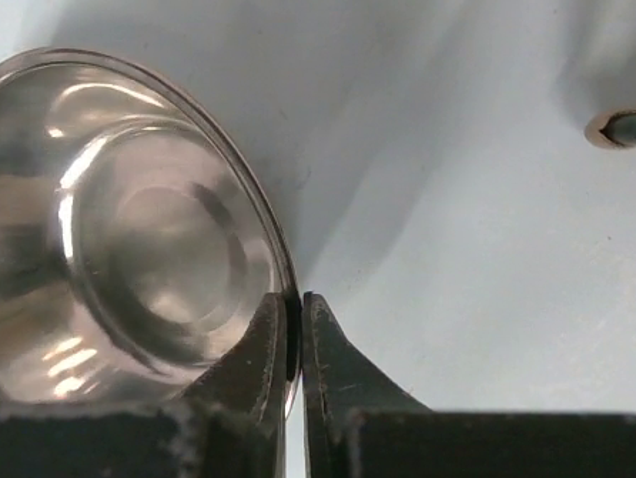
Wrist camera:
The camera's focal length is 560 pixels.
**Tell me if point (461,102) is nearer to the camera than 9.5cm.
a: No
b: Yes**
a

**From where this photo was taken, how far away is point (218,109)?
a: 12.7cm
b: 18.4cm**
b

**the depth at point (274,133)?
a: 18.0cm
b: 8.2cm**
a

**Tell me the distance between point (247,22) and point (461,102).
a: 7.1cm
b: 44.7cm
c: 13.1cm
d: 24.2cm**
a

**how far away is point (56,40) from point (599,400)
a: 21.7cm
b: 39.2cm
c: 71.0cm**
a

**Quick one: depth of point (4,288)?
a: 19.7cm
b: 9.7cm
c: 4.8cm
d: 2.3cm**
a

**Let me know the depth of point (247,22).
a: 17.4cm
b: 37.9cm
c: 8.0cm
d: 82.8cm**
a

